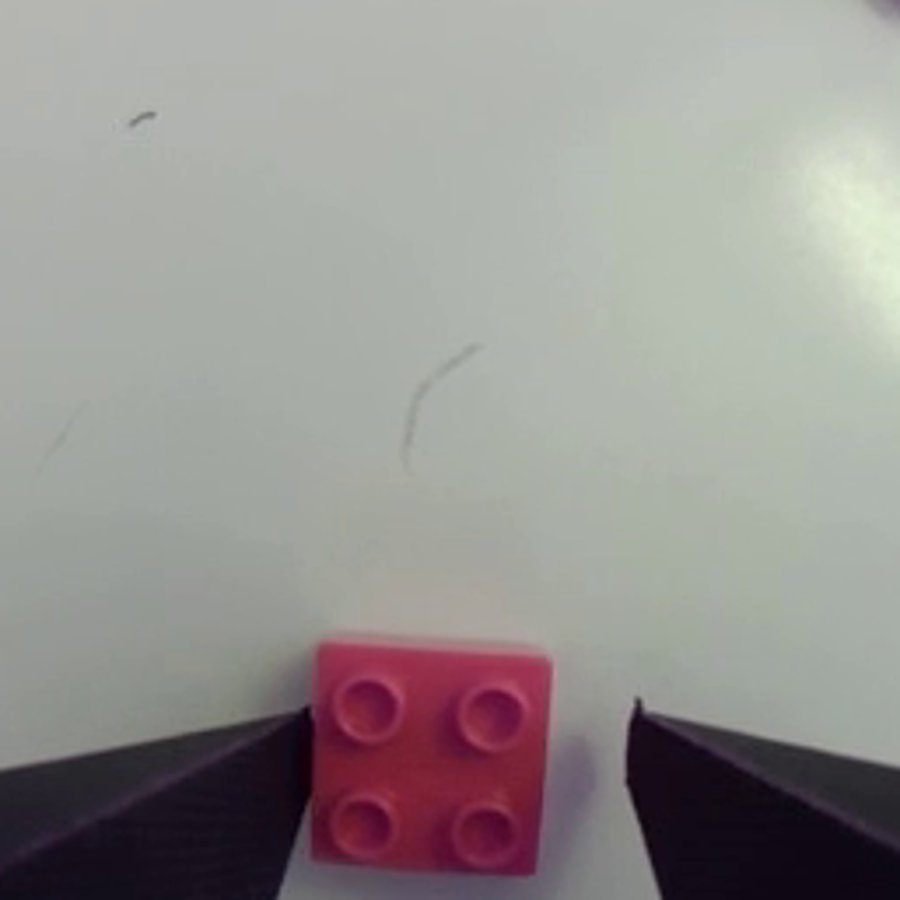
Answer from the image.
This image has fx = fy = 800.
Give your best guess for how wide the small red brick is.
My estimate is 1.3 inches.
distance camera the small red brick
Its depth is about 4.3 inches.
